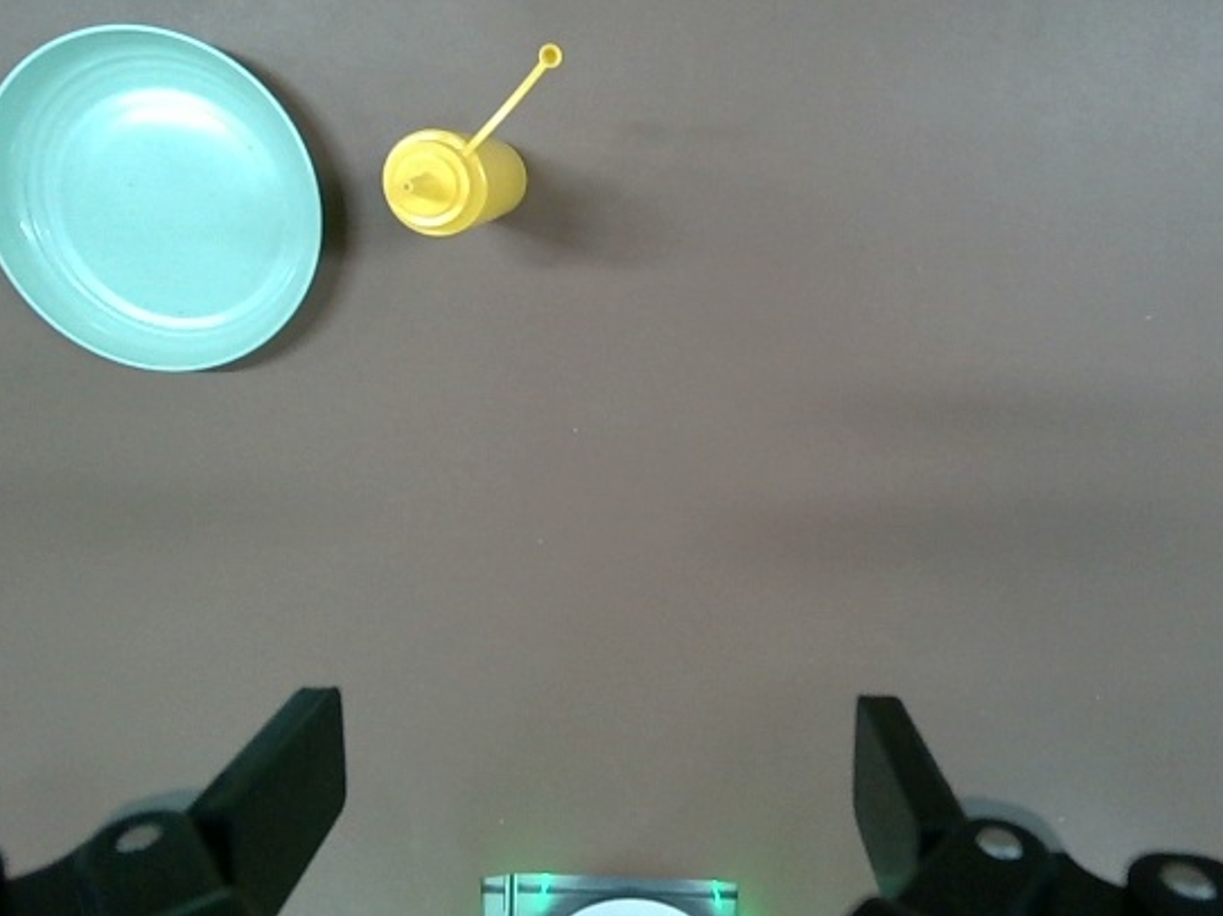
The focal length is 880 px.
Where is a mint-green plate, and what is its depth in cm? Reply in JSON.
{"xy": [150, 201], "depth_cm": 52.9}
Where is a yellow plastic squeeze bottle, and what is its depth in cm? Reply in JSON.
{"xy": [450, 183], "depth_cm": 39.0}
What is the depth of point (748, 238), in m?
0.547
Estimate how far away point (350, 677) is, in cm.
62.1
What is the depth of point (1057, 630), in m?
0.622
